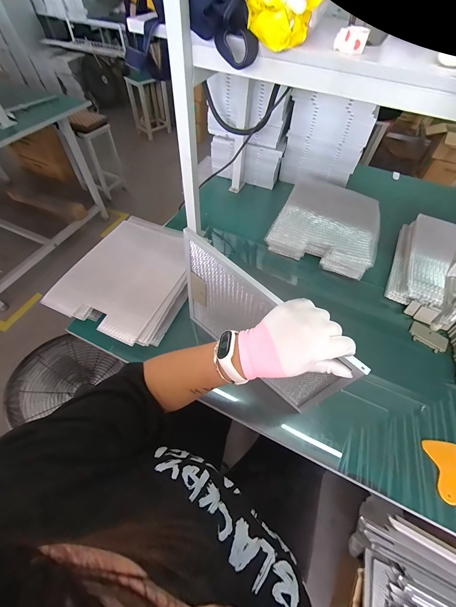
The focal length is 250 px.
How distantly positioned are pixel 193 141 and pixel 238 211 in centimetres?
51.2

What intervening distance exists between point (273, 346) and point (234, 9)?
1.679ft

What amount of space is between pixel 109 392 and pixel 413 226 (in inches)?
37.98

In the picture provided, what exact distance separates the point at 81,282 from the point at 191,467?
1.831 ft

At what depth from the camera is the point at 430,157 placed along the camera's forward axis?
6.177ft

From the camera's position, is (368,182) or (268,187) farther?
(368,182)

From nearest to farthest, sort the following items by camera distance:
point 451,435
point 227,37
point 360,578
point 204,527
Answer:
1. point 204,527
2. point 227,37
3. point 360,578
4. point 451,435

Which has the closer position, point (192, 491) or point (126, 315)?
point (192, 491)

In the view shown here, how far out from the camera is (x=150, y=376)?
377mm

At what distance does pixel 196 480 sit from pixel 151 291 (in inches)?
23.64

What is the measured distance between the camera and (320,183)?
837mm

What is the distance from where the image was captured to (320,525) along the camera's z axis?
101.2 centimetres

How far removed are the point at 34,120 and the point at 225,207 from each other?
1.129 meters

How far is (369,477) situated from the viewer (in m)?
0.871

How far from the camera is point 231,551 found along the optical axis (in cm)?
25.4

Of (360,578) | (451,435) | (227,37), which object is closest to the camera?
(227,37)

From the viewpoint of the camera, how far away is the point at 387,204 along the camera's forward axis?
108.8 cm

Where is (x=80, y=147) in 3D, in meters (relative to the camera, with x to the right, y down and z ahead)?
(-0.893, -0.942, 1.487)

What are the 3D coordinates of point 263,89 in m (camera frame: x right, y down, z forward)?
(0.102, -0.620, 0.711)

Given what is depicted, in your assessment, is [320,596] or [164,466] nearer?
[164,466]

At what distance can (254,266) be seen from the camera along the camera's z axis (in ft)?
3.910

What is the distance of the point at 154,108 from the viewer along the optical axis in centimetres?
226.0

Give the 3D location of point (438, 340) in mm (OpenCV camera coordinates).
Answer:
(526, 94, 615)
